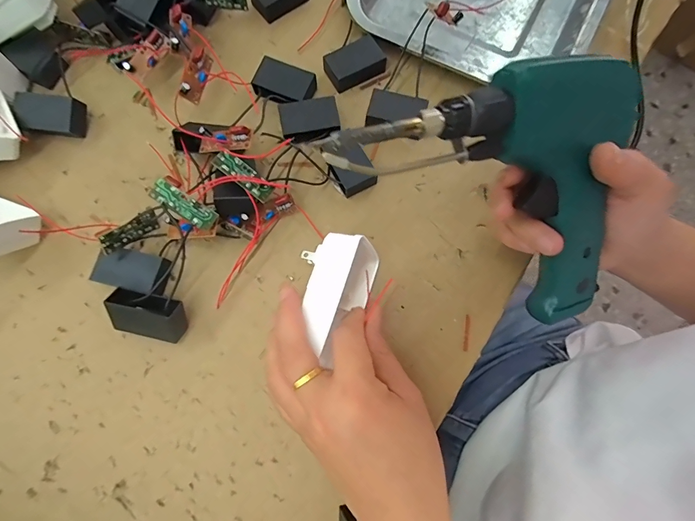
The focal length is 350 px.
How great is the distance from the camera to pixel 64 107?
11.24 inches

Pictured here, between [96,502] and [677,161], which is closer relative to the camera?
[96,502]

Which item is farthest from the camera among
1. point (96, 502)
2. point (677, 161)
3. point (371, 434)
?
point (677, 161)

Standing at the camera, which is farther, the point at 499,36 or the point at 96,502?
the point at 499,36

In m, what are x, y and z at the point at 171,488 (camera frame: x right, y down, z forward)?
(-0.118, 0.153, 0.238)

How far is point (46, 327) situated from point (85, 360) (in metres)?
0.04

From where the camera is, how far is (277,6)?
1.054 ft

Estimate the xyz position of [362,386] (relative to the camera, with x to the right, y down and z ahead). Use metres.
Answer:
(0.008, 0.064, 0.181)

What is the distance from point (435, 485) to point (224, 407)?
148 mm

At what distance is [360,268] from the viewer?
0.27 metres

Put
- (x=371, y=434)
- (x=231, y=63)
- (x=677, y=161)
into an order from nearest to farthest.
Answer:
(x=371, y=434) → (x=231, y=63) → (x=677, y=161)

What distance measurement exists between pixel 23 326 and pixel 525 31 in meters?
0.49

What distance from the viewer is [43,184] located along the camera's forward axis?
11.42 inches

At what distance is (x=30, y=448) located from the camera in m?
0.24

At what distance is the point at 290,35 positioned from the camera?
0.33 metres

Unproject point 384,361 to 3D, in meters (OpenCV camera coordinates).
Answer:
(0.022, 0.061, 0.213)

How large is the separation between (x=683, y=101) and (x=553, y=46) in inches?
58.56

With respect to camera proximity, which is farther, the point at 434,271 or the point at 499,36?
the point at 499,36

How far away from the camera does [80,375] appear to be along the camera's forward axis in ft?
0.84

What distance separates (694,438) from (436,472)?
0.12 meters

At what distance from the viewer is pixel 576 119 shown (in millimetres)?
191

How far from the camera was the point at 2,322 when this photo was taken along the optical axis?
26.6 centimetres

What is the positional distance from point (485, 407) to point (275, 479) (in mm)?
203
